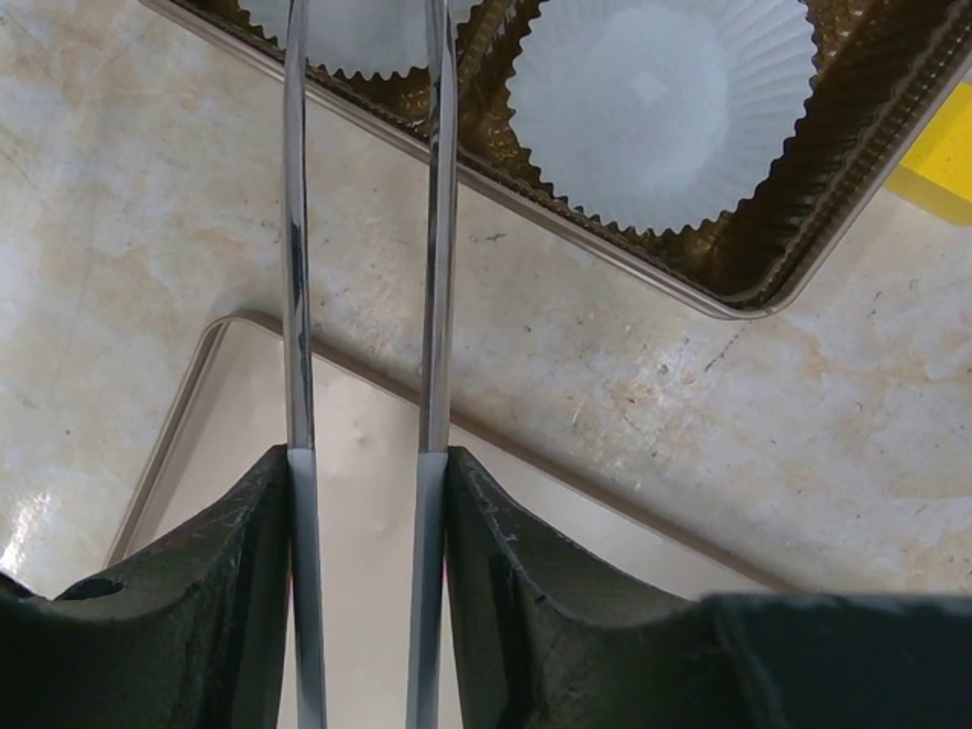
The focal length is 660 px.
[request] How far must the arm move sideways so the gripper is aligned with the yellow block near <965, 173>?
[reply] Right: 160 millimeters
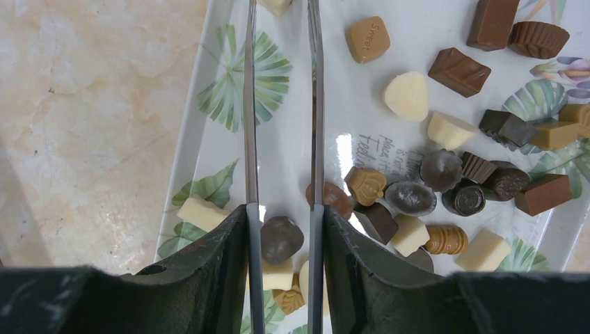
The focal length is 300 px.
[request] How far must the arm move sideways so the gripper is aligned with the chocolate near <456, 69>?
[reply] Right: 114 millimeters
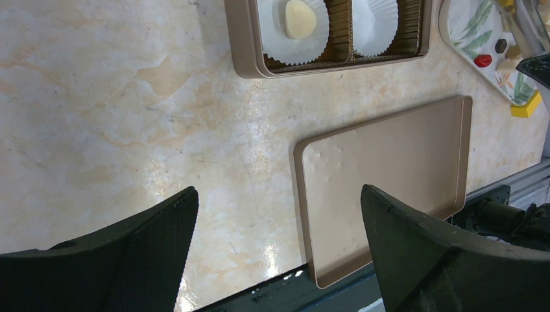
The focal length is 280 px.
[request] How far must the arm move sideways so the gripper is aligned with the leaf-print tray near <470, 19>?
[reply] Right: 275 millimeters
